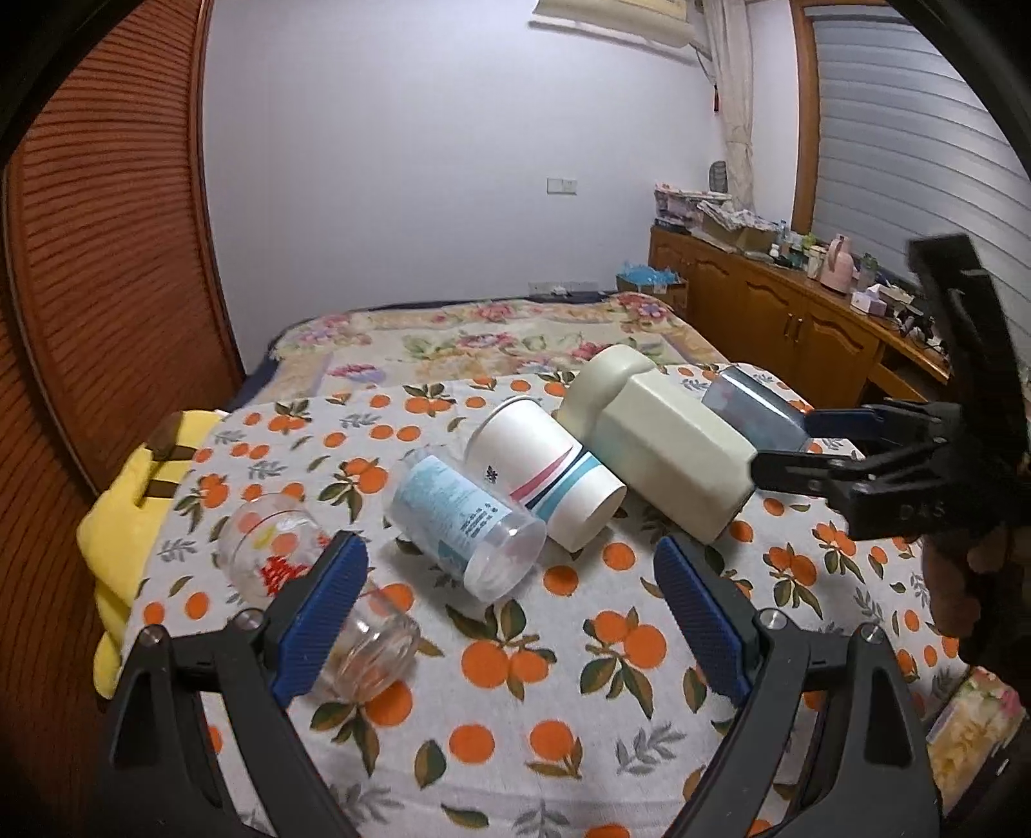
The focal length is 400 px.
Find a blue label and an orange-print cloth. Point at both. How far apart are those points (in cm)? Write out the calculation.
Blue label: pixel (456, 513), depth ≈ 19.1 cm
Orange-print cloth: pixel (560, 711), depth ≈ 15.4 cm
Difference across the image ≈ 10.6 cm
Depth difference = 19.1 − 15.4 = 3.7 cm
Total distance = √(difference across the image² + depth difference²) = √(10.6² + 3.7²) = 11.2 cm
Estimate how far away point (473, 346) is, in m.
1.085
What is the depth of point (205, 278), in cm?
81.1
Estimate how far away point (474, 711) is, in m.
0.153
